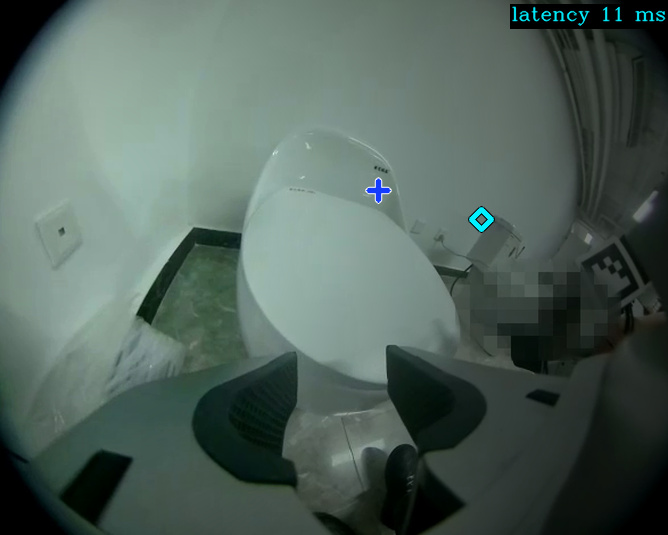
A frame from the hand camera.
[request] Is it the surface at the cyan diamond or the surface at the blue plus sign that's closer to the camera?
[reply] surface at the blue plus sign
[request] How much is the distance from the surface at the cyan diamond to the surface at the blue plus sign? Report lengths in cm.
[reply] 117.4
